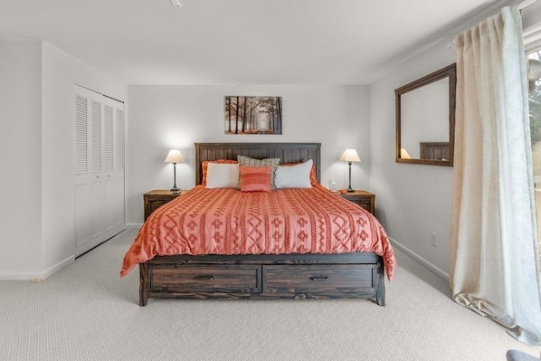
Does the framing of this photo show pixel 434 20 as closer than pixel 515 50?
No

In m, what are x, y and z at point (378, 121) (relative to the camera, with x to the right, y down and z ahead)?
(1.62, -0.89, 4.42)

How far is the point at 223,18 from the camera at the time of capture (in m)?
2.38

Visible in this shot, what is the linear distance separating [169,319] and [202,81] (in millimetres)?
3367

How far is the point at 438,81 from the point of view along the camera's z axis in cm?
297

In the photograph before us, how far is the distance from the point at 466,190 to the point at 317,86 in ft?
9.64

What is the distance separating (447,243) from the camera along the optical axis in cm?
288

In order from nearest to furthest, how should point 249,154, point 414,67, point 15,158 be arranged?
point 15,158, point 414,67, point 249,154

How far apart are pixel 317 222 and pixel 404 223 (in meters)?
1.86

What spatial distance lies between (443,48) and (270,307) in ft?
9.59

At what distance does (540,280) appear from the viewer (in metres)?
1.93

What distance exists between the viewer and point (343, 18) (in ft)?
7.81

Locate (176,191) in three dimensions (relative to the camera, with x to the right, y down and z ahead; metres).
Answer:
(-1.38, 0.16, 4.34)

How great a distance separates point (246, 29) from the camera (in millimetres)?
2590

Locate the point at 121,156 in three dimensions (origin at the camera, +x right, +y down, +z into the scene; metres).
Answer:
(-2.29, -0.36, 4.51)

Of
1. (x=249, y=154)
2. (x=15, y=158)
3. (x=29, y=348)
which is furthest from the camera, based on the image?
(x=249, y=154)

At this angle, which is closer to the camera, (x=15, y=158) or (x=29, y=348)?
(x=29, y=348)

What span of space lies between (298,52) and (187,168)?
100 inches

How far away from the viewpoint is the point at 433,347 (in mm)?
1898

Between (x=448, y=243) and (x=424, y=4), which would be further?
(x=448, y=243)

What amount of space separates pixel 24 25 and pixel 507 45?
3827 mm

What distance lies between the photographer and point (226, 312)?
230 cm

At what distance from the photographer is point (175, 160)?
4.37m
